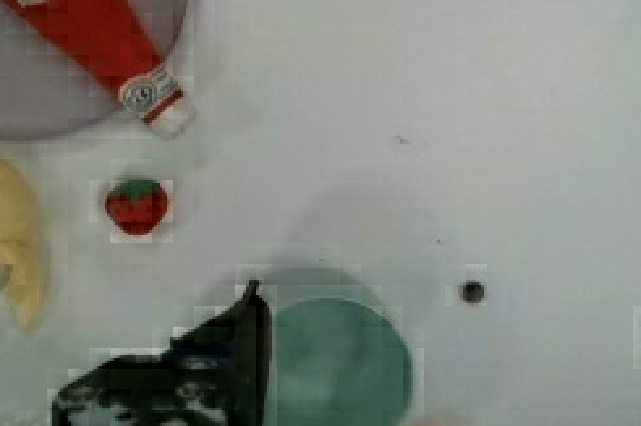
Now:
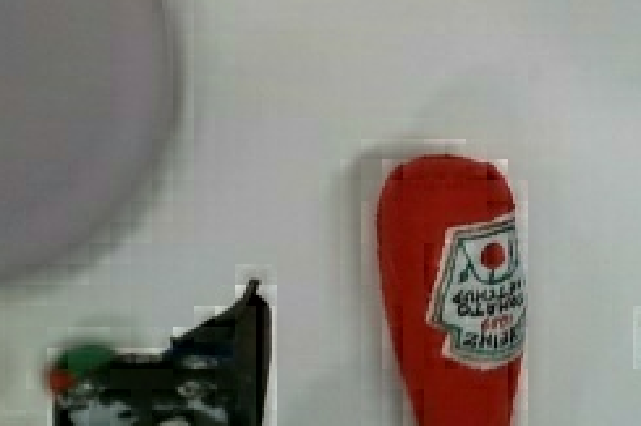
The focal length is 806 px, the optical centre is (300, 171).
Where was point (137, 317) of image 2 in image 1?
hidden
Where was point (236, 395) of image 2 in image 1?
on the gripper
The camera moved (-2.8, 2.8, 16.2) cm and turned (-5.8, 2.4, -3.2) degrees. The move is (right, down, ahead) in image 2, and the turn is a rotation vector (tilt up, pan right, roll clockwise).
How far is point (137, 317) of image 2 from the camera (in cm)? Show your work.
Same point in image 1: hidden, so can't triangulate
Estimated depth ≈ 41.8 cm
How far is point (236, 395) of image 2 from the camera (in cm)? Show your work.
Same point in image 1: it moves with the camera, so can't triangulate
Estimated depth ≈ 11.3 cm
